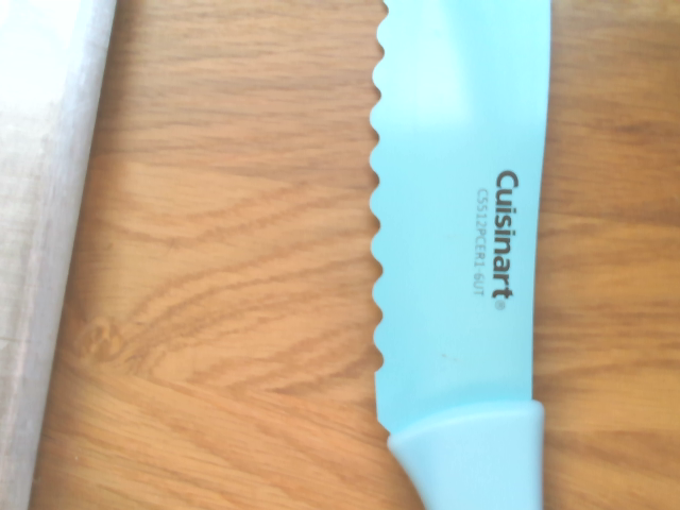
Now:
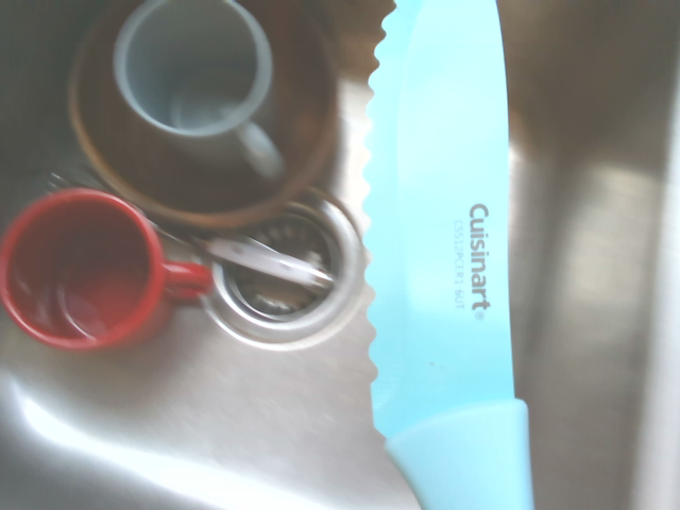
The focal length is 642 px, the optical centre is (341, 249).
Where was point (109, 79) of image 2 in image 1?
out of view
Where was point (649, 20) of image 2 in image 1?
out of view
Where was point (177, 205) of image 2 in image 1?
out of view
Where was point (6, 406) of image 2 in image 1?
out of view
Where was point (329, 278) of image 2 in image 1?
out of view
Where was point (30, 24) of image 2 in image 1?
out of view
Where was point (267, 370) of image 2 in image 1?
out of view
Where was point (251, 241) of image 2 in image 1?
out of view
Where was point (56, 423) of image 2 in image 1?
out of view
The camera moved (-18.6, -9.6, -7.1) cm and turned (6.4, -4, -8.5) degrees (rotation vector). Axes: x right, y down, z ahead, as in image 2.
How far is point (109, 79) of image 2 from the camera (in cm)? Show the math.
Same point in image 1: out of view, so can't triangulate
Estimated depth: about 44.0 cm
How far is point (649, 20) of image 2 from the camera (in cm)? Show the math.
Same point in image 1: out of view, so can't triangulate
Estimated depth: about 35.6 cm
